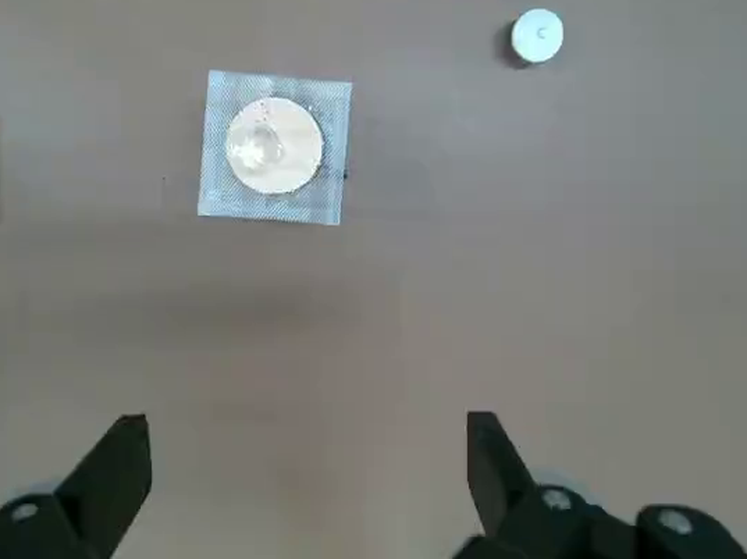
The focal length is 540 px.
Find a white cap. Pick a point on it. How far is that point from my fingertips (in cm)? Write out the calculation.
Where the fingertips would meet: pixel (313, 416), depth ≈ 15.6 cm
White cap: pixel (537, 36), depth ≈ 53.8 cm
Forward = object depth - fingertip depth = 53.8 - 15.6 = 38.2 cm
Right of the fingertips ≈ 20.4 cm
Down from the fingertips ≈ -24.6 cm
Total distance = √(forward² + right² + down²) = √(38.2² + 20.4² + (-24.6)²) = 49.8 cm
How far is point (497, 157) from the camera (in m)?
0.59
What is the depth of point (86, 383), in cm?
63.6
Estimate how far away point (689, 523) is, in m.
0.09
